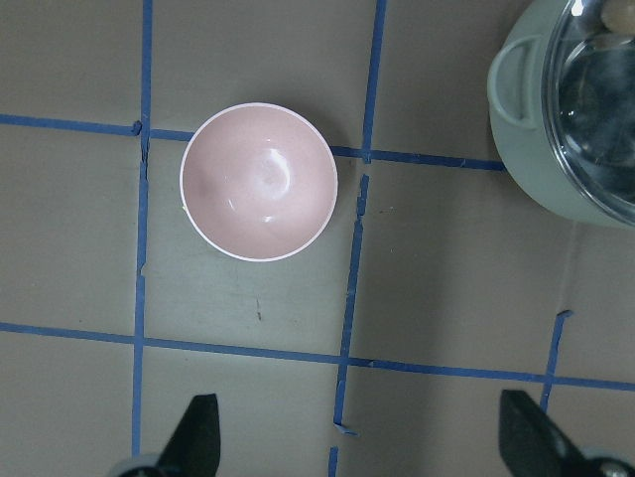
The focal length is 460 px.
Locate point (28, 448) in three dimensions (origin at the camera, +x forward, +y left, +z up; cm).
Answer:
(56.2, 36.2, -26.0)

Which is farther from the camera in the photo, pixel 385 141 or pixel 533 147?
pixel 385 141

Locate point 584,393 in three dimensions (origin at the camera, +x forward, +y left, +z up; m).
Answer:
(0.537, -0.309, -0.182)

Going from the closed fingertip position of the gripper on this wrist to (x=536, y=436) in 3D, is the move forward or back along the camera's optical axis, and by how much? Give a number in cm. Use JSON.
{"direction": "back", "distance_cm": 4.0}

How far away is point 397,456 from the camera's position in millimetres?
555

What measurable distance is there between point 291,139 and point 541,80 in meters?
0.233

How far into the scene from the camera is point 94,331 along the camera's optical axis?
534 mm

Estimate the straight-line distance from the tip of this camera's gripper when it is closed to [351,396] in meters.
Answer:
0.404

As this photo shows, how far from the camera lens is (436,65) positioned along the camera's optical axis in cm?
47.6

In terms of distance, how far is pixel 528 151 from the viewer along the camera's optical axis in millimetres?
395

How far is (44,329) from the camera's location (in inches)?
21.07

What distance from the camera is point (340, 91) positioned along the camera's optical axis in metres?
0.482

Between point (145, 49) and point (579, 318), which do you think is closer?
point (145, 49)

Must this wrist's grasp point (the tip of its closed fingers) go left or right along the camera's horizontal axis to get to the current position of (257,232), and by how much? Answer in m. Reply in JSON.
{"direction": "left", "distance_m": 0.081}

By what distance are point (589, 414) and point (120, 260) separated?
0.576 m

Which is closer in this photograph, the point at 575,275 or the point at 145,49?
the point at 145,49

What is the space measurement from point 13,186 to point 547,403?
65.9 centimetres

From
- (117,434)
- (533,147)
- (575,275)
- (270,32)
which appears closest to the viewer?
(533,147)

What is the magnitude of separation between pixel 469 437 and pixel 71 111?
1.917ft

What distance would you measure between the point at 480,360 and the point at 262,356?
253 mm

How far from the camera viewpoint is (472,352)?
530mm

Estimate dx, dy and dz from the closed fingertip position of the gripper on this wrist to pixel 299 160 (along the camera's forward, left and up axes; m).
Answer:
(0.322, 0.036, 0.139)

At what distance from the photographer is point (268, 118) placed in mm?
449

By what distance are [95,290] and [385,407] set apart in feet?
1.193

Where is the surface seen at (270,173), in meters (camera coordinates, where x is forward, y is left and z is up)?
(0.492, 0.055, 0.069)

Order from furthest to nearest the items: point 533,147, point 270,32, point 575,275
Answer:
point 575,275 > point 270,32 > point 533,147

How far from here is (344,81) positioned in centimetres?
48.1
